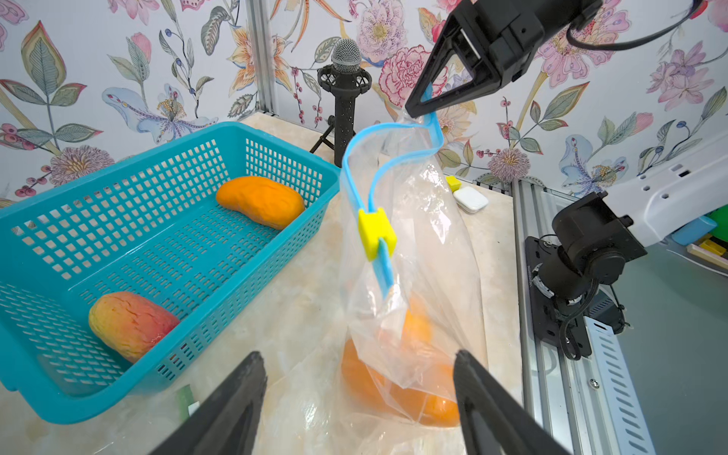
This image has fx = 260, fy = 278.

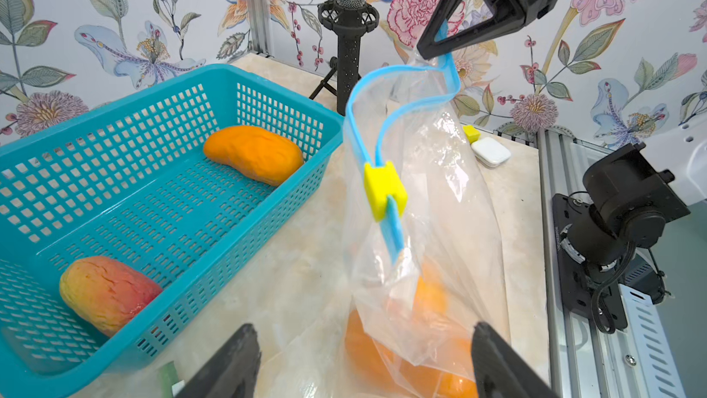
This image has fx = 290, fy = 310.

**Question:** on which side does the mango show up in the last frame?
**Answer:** left

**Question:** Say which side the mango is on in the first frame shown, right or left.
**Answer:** left

